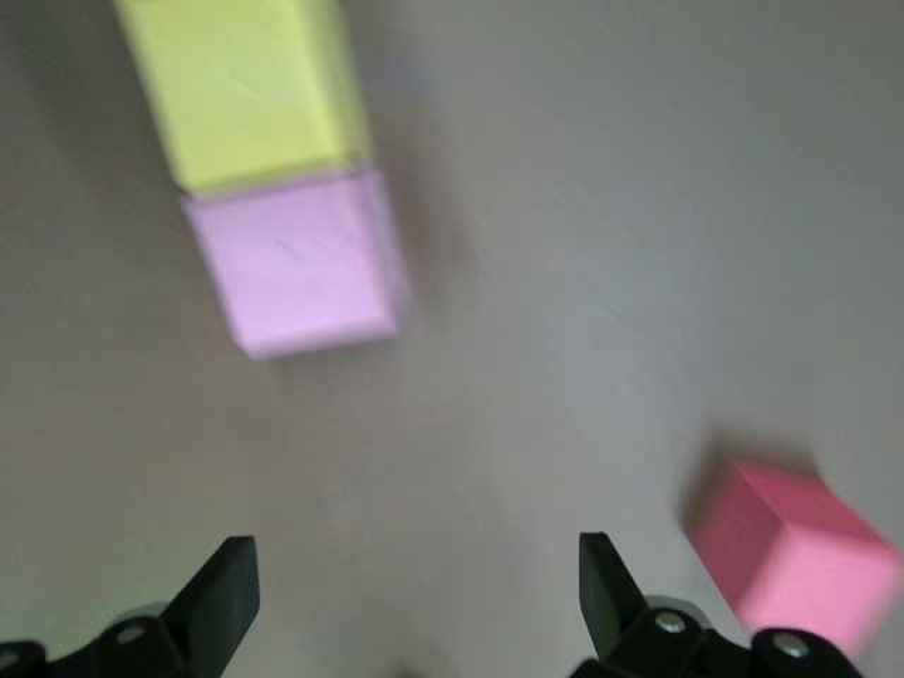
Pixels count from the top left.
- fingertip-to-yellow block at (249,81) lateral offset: Left: 59 millimeters
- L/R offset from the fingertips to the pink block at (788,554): Right: 167 millimeters
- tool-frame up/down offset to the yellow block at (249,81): Up: 145 millimeters
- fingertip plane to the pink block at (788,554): 82 millimeters
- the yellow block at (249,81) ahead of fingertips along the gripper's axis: 39 millimeters
